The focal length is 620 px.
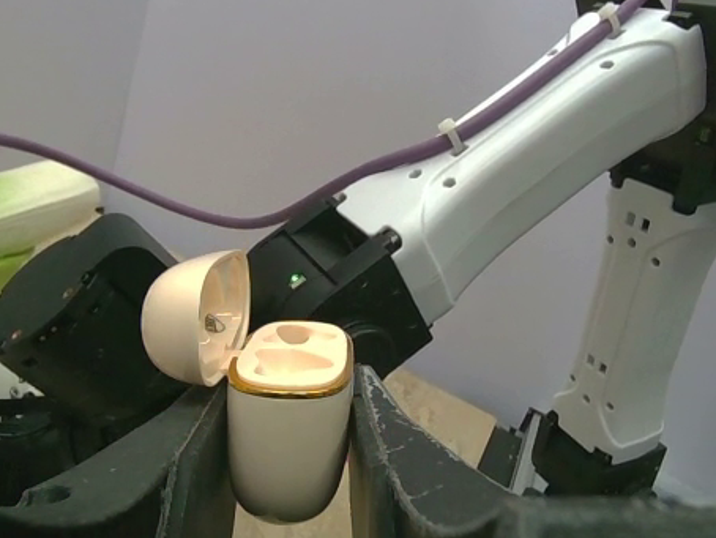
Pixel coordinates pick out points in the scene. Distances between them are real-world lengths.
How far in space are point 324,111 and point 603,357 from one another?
540 millimetres

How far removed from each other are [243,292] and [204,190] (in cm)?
82.3

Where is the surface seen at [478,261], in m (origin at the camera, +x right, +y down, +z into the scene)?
(0.054, -0.004, 0.280)

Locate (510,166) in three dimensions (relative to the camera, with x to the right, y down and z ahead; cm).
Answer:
(6.6, -4.4, 27.1)

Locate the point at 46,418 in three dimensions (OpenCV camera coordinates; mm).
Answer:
(-131, 63, 250)

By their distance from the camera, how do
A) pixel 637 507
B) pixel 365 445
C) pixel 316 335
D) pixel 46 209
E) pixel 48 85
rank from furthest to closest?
1. pixel 48 85
2. pixel 46 209
3. pixel 316 335
4. pixel 365 445
5. pixel 637 507

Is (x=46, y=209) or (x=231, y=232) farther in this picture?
(x=231, y=232)

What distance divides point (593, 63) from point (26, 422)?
295 mm

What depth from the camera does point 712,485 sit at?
2.398 ft

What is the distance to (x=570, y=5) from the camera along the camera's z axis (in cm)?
69.9

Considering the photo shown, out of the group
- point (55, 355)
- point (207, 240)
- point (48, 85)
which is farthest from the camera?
point (207, 240)

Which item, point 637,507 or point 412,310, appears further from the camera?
point 412,310

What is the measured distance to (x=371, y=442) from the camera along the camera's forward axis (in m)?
0.094

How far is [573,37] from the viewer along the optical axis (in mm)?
305

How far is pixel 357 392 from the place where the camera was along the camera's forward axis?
119mm

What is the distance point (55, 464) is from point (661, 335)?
13.90 inches

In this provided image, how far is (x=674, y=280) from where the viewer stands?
14.74 inches

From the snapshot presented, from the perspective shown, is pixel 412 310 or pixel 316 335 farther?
pixel 412 310

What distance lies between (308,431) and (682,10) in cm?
28.3

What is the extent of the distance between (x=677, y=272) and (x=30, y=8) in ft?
2.537

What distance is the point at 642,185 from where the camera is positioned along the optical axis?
1.181ft

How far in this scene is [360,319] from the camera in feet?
0.825

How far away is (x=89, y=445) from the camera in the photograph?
0.246 metres
